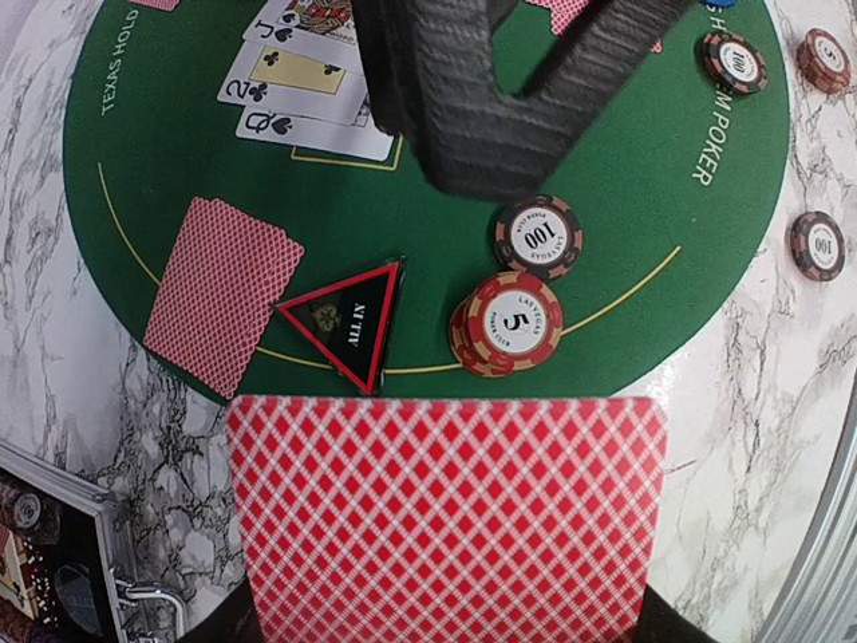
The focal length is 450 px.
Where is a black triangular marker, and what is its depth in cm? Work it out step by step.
Position in the image: (346, 320)
Edges: (337, 283), (377, 391)
Size in the image = sqrt((377 - 337)**2 + (391 - 283)**2) = 115 px
Actual size ~ 5.2 cm
Depth = focal length * actual size / size in the image = 450 * 5.2 / 115 = 20.3 cm
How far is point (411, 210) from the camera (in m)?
0.21
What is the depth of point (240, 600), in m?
0.06
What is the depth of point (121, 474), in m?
0.23
